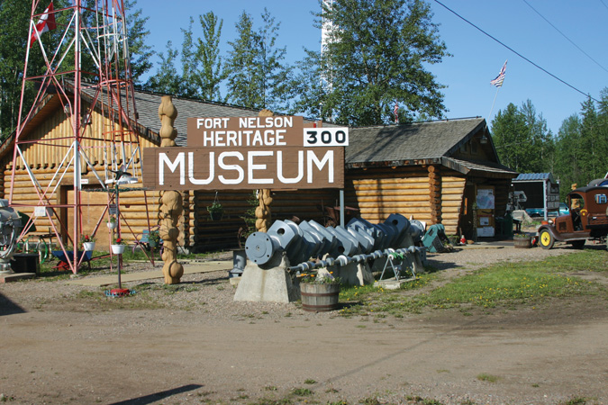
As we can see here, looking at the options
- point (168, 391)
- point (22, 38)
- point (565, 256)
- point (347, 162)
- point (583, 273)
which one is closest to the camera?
point (168, 391)

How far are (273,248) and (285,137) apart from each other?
2.78 m

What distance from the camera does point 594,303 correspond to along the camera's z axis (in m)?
10.6

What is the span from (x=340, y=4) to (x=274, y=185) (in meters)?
30.4

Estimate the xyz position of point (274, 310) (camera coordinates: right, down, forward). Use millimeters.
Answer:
(-529, 1914, 10359)

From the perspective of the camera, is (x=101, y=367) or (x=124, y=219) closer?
(x=101, y=367)

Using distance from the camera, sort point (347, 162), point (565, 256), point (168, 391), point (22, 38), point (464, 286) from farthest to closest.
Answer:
1. point (22, 38)
2. point (347, 162)
3. point (565, 256)
4. point (464, 286)
5. point (168, 391)

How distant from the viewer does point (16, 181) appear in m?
24.8

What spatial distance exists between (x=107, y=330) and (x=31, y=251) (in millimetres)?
13018

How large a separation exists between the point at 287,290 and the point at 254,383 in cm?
496

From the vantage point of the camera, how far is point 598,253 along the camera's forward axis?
19266mm

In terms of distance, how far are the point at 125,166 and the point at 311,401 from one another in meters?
14.6

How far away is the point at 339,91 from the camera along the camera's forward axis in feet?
132

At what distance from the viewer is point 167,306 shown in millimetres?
10828

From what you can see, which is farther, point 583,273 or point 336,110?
point 336,110

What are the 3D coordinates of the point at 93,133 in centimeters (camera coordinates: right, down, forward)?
(-795, -260, 2198)

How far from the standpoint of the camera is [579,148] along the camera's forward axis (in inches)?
2589

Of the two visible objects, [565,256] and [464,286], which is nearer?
[464,286]

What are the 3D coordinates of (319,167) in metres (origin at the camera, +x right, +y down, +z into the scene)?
(0.32, -0.73, 12.19)

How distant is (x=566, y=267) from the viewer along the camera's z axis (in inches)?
612

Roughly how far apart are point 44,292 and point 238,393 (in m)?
8.47

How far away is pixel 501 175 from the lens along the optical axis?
25.7 meters

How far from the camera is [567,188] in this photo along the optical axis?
66500 mm
